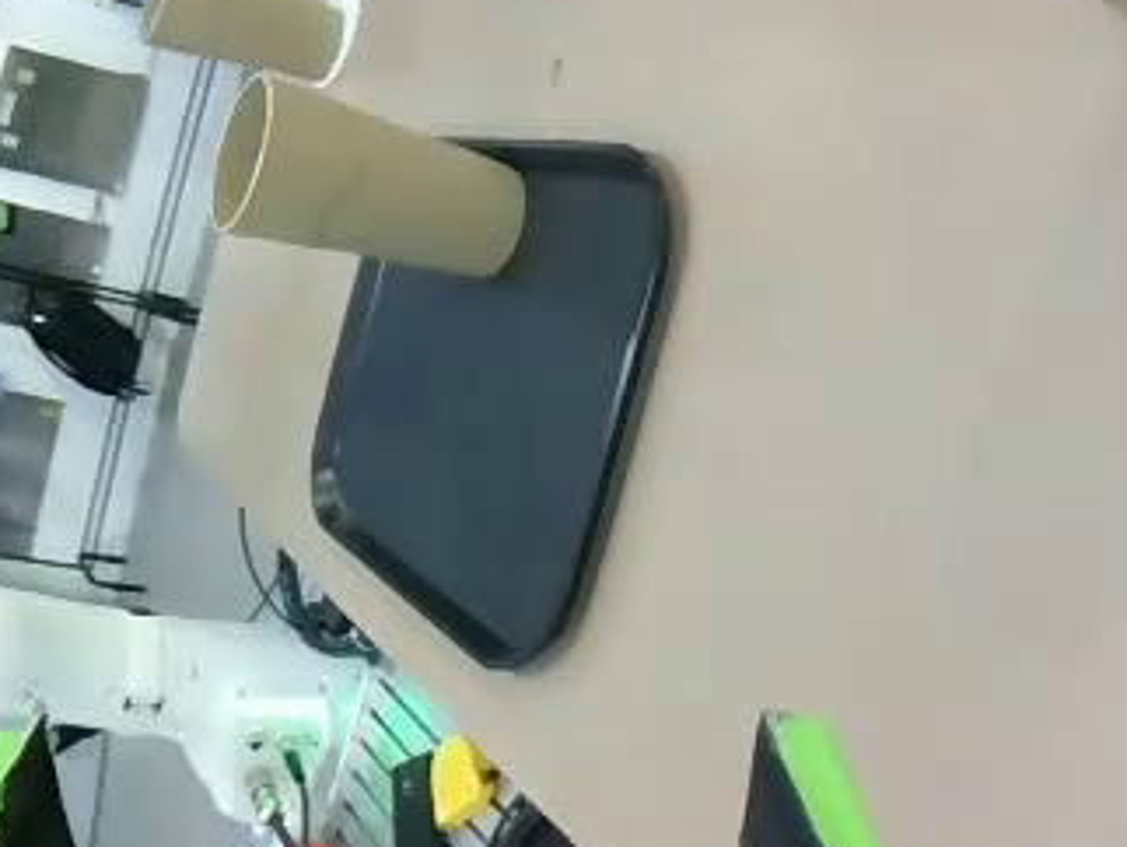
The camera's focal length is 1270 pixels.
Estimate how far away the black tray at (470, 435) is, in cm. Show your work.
Real size ≈ 26.0 cm
Edges: (426, 613), (550, 146)
Size in the image = √((550 - 426)² + (613 - 146)²) = 483 px
Distance = focal length × real size / size in the image = 1270 × 26.0 / 483 = 68.4 cm
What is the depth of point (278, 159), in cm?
61.2
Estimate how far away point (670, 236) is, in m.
0.561
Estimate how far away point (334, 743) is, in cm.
108.1
